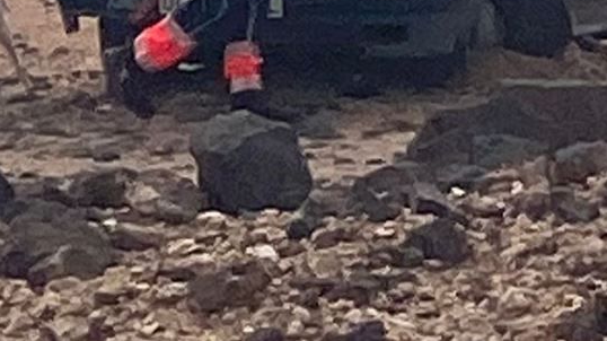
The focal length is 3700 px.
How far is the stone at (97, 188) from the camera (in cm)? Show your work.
Opposite edges: (67, 188), (127, 188)
Real span ≈ 18.2 cm
Span in pixels = 127 - 67 = 60 px
Distance = focal length × real span / span in pixels = 3700 × 18.2 / 60 = 1122.3 cm
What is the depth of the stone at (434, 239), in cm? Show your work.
Opposite edges: (406, 234), (472, 251)
Real span ≈ 18.7 cm
Span in pixels = √((472 - 406)² + (251 - 234)²) = 68 px
Distance = focal length × real span / span in pixels = 3700 × 18.7 / 68 = 1017.5 cm
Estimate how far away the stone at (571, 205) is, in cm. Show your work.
Opposite edges: (550, 198), (599, 213)
Real span ≈ 14.9 cm
Span in pixels = √((599 - 550)² + (213 - 198)²) = 51 px
Distance = focal length × real span / span in pixels = 3700 × 14.9 / 51 = 1081.0 cm
